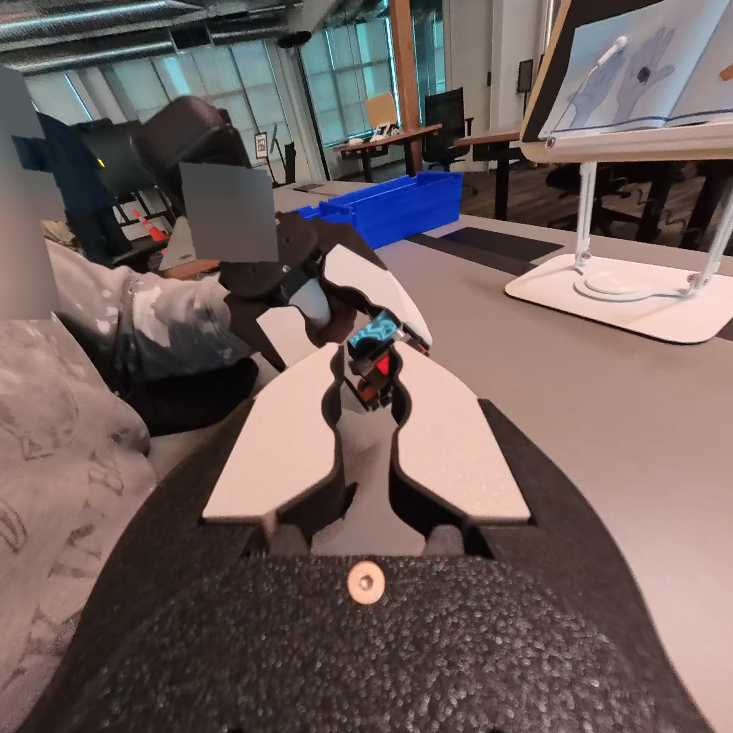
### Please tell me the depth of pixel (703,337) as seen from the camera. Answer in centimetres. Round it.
30 centimeters

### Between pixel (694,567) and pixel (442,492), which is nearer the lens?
pixel (442,492)

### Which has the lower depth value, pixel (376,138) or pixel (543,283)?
pixel (543,283)

